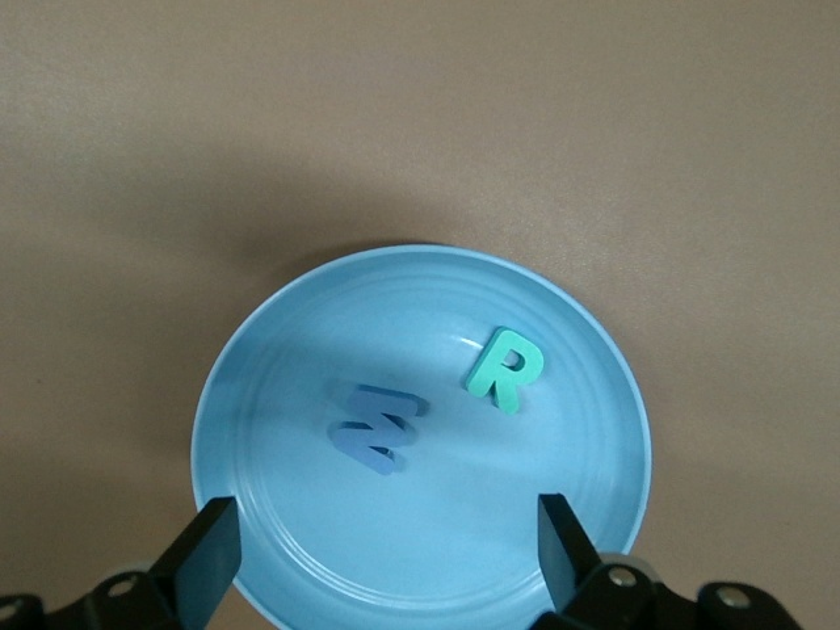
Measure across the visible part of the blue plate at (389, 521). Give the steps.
True size ≈ 19.2 cm
Edge pixels: (193, 437), (649, 437)
Size in the image = 649 - 193 = 456 px
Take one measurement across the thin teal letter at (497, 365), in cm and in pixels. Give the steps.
True size ≈ 2.4 cm
Edge pixels: (480, 355), (526, 383)
Size in the image = √((526 - 480)² + (383 - 355)²) = 54 px
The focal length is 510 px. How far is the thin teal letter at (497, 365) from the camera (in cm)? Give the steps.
Distance = focal length × true size / size in the image = 510 × 2.4 / 54 = 22.7 cm
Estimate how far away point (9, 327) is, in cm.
23.0
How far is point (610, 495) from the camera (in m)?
0.228
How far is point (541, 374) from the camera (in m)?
0.229
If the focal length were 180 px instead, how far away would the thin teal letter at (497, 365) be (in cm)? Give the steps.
Distance = focal length × true size / size in the image = 180 × 2.4 / 54 = 8.0 cm
